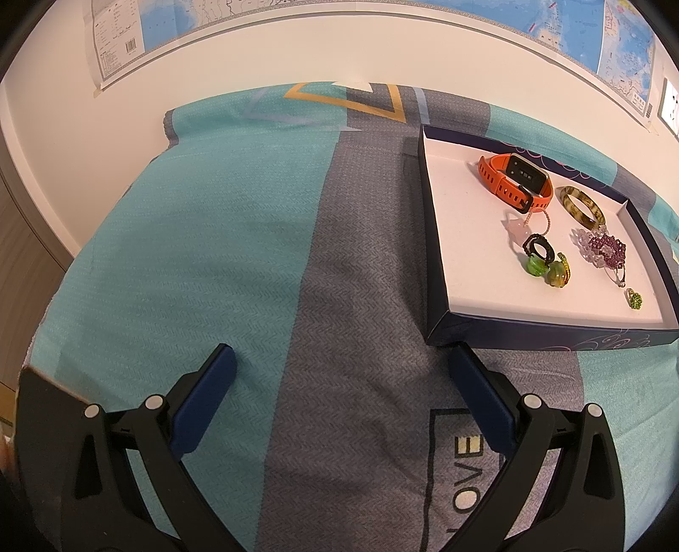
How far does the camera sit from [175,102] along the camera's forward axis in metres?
0.268

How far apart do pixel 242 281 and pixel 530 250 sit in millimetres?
180

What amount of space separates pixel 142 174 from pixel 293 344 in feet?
0.940

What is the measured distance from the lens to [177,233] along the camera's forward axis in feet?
0.528

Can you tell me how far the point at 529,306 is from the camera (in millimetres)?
120

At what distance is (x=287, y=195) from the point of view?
18.0 centimetres

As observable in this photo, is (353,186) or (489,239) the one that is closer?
(489,239)

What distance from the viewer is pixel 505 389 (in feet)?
0.231

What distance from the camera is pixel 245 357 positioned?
11.1 centimetres

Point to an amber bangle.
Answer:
(582, 206)

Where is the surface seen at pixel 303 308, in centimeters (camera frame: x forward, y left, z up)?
(12.6, 1.9, -1.7)

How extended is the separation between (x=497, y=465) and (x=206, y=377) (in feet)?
0.415

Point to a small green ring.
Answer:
(634, 299)

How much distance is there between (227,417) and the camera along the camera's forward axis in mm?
94

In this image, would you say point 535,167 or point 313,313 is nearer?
point 313,313

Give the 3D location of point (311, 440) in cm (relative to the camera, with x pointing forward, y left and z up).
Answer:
(8.9, 1.2, -6.7)

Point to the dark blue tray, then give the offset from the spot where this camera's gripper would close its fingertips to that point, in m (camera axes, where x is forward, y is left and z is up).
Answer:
[437, 329], offset (-0.030, -0.040, 0.012)

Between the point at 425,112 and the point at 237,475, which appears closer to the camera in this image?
the point at 237,475

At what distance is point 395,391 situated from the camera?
0.101 metres

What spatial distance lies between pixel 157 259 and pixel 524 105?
409mm

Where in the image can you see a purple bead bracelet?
(601, 248)

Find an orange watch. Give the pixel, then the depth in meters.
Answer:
(497, 175), 0.168 meters
